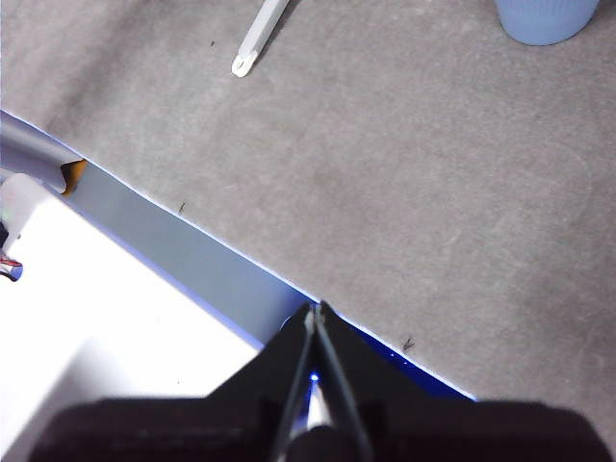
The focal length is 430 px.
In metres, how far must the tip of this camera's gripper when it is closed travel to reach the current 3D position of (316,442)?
0.063

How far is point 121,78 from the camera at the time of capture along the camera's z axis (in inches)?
17.48

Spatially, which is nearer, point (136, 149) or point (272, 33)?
point (272, 33)

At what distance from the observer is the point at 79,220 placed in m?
0.422

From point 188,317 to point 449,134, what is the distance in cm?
23.9

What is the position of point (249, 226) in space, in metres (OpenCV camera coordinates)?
(-0.052, -0.002, 0.340)

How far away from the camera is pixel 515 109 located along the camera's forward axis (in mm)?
281

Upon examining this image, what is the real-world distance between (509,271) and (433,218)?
56mm

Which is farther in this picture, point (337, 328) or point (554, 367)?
point (554, 367)

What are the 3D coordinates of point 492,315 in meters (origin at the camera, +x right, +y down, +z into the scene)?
(0.104, 0.051, 0.258)

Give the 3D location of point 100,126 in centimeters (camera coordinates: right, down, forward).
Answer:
(-21.6, -10.4, 43.9)

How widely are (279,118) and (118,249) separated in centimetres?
18.8

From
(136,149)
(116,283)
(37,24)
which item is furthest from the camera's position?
(37,24)

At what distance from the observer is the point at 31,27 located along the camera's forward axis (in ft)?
1.769

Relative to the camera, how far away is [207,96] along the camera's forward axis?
39.1 centimetres

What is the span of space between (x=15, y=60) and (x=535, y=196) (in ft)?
1.974

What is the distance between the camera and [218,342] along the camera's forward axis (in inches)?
12.90

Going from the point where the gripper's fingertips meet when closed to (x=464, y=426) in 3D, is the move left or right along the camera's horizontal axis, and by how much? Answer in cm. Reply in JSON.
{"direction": "right", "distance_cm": 1.9}

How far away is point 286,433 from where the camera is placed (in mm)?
80

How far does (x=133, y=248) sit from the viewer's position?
401mm

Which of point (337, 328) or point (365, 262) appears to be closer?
point (337, 328)

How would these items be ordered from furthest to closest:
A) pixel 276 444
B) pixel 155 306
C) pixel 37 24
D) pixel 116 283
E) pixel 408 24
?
pixel 37 24 > pixel 116 283 > pixel 155 306 > pixel 408 24 > pixel 276 444

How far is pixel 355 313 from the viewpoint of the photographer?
291 millimetres

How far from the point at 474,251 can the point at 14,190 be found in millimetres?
474

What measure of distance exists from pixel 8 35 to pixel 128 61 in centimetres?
24.8

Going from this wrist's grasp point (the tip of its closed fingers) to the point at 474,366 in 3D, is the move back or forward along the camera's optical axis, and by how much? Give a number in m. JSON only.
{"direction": "forward", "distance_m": 0.121}

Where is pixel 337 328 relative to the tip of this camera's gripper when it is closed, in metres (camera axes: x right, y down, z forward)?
(0.006, -0.001, -0.023)
